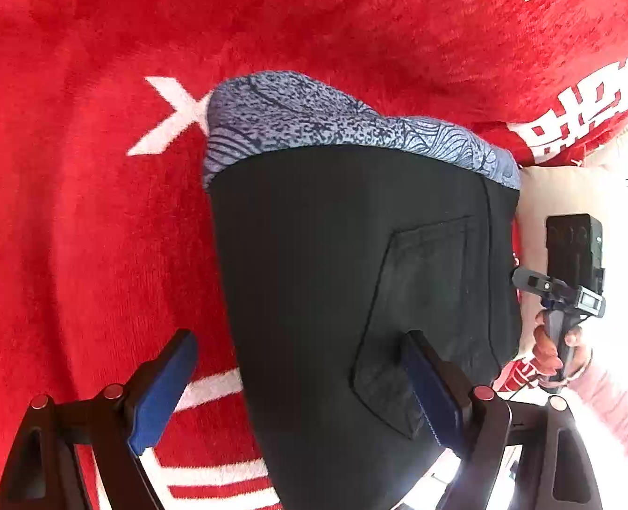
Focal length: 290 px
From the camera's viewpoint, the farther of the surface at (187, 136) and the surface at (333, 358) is the surface at (187, 136).
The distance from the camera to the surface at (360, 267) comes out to 95 mm.
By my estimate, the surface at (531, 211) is 427 mm from the camera.
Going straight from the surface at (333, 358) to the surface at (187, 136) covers 130 mm.
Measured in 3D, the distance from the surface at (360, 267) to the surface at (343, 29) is 144 mm.
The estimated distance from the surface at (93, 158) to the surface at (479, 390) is 194 mm.
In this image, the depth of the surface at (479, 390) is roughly 71 mm.
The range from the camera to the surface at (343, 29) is 133 mm.
